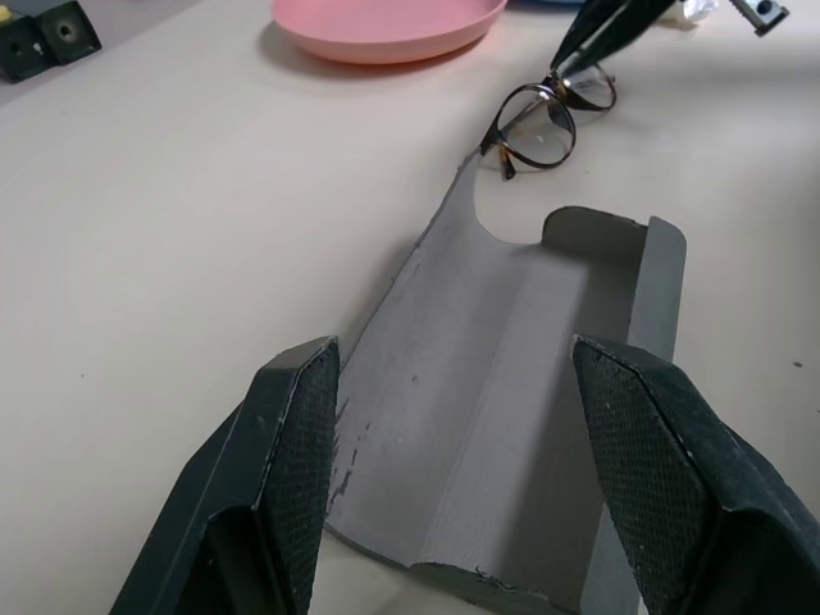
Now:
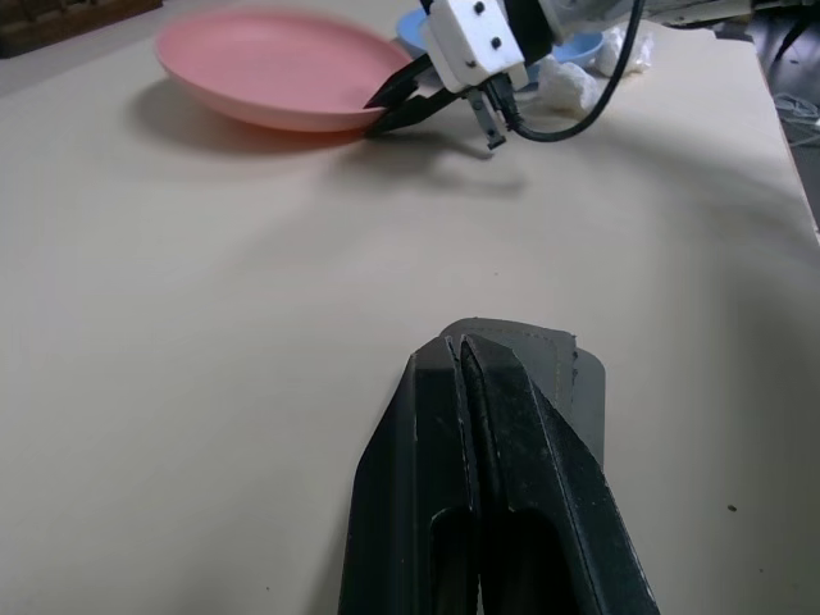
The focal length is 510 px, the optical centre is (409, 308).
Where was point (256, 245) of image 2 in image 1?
[372, 140]
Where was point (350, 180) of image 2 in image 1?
[454, 84]
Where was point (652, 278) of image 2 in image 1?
[752, 168]
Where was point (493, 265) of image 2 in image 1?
[590, 156]
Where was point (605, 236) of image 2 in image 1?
[705, 130]
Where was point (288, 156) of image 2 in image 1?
[397, 65]
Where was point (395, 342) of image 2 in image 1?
[497, 217]
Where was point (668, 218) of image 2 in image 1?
[776, 113]
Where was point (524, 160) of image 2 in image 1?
[626, 63]
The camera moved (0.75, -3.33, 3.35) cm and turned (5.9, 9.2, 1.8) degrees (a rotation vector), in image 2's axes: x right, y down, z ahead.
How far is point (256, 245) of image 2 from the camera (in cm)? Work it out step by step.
In image 1: (372, 140)
Lens distortion: small
With the camera's turn undone = (372, 140) rotated by (-5.9, -9.2, -1.8) degrees = (286, 196)
Disparity in y = 196 − 245 = -49 px
Pixels from centre = 196 − 308 = -112 px
Depth = (focal length × move down − pixels from centre × move ahead) ÷ disparity = (510 × (-3.33) − (-112) × 3.35) ÷ (-49) = (-1698.3 − (-375.2)) ÷ (-49) = -1323.1 ÷ (-49) = 27.0 cm
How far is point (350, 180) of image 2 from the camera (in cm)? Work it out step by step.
In image 1: (454, 84)
Lens distortion: small
With the camera's turn undone = (454, 84) rotated by (-5.9, -9.2, -1.8) degrees = (366, 144)
Disparity in y = 144 − 180 = -36 px
Pixels from centre = 144 − 308 = -164 px
Depth = (focal length × move down − pixels from centre × move ahead) ÷ disparity = (510 × (-3.33) − (-164) × 3.35) ÷ (-36) = (-1698.3 − (-549.4)) ÷ (-36) = -1148.9 ÷ (-36) = 31.9 cm
